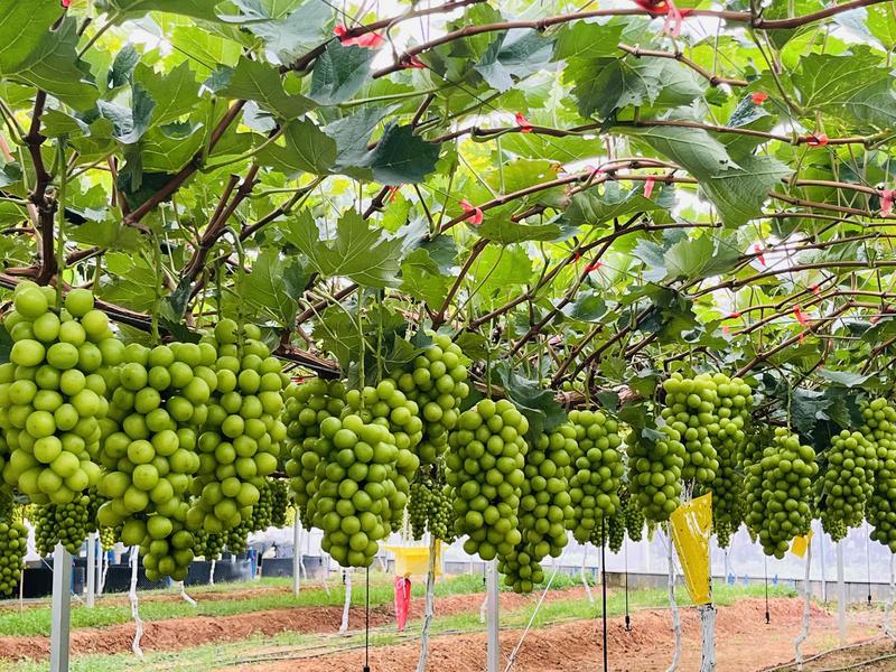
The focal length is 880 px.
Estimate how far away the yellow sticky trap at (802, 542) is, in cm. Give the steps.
Endpoints: (810, 530), (802, 558)
Physical span ≈ 27.7 cm
Apparent span = √((810 − 802)² + (558 − 530)²) = 29 px
Distance from the camera = focal length × physical span ÷ apparent span = 880 × 27.7 ÷ 29 = 840.6 cm
